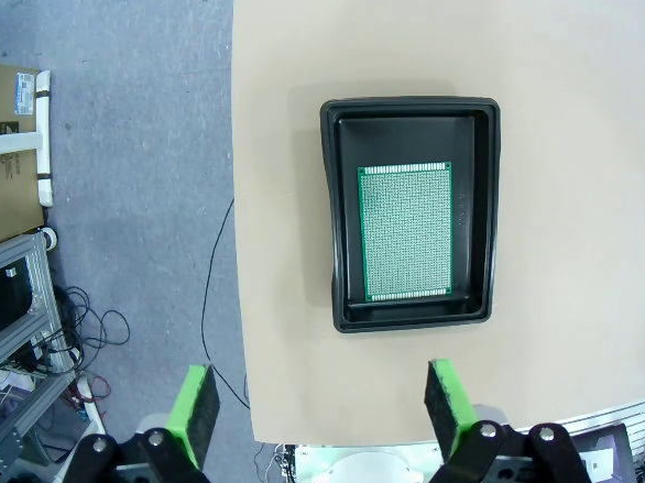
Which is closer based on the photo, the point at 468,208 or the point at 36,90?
the point at 468,208

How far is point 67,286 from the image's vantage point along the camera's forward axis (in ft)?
4.31

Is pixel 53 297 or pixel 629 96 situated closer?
pixel 629 96

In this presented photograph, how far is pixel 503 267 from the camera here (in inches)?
13.56

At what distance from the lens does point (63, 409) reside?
4.937 feet

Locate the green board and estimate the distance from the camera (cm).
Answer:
(406, 230), 33.3 cm

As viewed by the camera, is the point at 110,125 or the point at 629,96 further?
the point at 110,125

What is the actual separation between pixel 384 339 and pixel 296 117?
0.708 feet

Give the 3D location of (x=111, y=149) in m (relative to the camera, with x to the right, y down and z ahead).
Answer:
(-0.705, -0.312, 1.175)

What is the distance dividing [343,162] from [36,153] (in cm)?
134.6

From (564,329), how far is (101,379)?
1.68m

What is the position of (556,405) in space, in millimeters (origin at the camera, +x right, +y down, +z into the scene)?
(281, 196, 390)

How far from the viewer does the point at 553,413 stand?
0.39 m

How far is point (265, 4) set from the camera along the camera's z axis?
0.937 ft

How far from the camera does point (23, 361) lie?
114.1 cm

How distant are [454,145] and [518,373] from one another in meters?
0.25

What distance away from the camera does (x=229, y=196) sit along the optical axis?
122.1 cm

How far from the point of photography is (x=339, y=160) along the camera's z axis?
30.6cm
